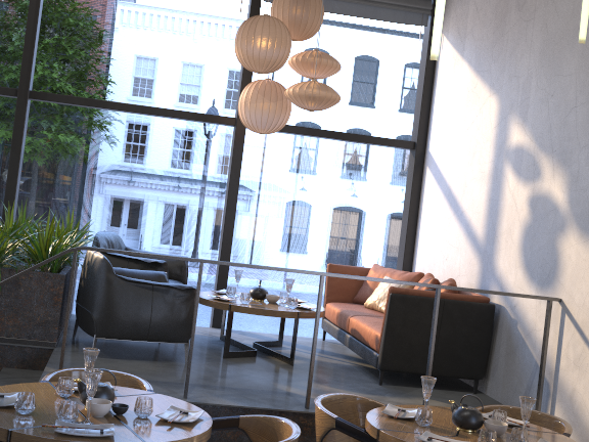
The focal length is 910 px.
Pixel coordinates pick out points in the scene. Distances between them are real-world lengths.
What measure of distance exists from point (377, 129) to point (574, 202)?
2083 centimetres

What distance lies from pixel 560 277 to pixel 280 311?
2173 millimetres

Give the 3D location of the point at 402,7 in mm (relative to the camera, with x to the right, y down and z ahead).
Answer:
(1074, -2123, 8971)

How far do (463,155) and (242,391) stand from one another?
3.21 m

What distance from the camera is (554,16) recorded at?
6.51 m

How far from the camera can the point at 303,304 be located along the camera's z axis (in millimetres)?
7616

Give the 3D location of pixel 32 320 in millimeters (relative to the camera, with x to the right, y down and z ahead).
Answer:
(-1933, 733, 6671)

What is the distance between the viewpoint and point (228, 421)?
14.8 ft

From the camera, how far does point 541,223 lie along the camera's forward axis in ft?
20.9

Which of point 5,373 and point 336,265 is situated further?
point 336,265

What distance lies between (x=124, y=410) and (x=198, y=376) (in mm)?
2252

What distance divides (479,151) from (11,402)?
189 inches

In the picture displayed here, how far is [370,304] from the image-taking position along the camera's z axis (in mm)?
8243

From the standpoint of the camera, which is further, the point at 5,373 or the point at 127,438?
the point at 5,373

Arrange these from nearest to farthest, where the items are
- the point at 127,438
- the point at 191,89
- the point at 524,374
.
the point at 127,438, the point at 524,374, the point at 191,89

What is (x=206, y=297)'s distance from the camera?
24.3 ft

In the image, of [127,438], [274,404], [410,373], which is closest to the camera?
[127,438]

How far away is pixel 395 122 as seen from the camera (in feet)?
87.6

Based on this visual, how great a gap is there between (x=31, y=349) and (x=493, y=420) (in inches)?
138

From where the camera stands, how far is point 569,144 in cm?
610

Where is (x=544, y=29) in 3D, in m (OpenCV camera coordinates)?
(1.84, -1.41, 6.66)

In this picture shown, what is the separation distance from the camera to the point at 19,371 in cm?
657

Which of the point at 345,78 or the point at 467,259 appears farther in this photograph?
the point at 345,78
